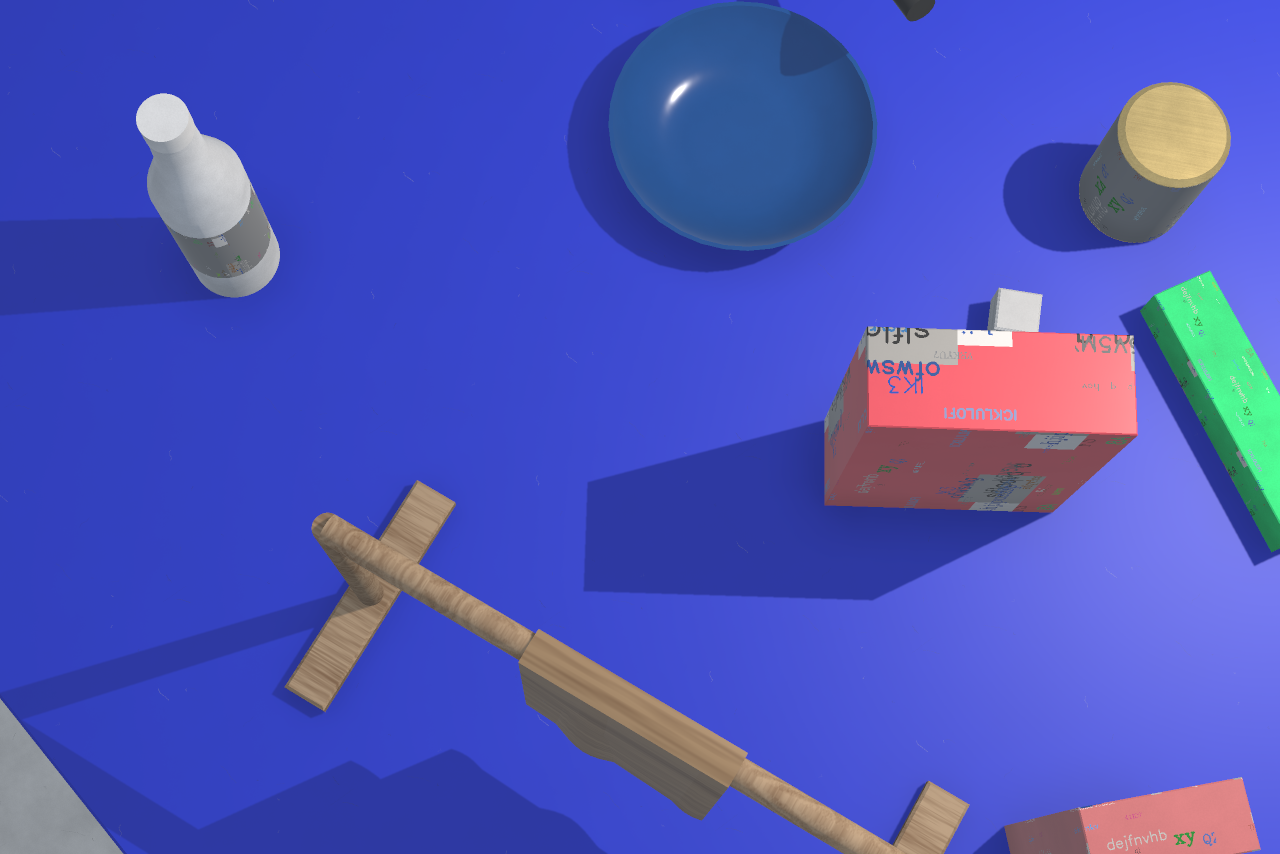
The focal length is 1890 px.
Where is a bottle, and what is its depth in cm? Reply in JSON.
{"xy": [206, 201], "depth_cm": 114.9}
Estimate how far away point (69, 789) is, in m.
2.08
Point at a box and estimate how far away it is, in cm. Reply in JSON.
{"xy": [977, 418], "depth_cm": 107.0}
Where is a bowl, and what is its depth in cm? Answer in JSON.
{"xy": [743, 126], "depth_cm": 133.3}
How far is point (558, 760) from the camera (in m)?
1.22
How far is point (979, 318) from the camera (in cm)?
130.5
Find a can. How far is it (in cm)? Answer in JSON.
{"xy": [1154, 162], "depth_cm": 121.9}
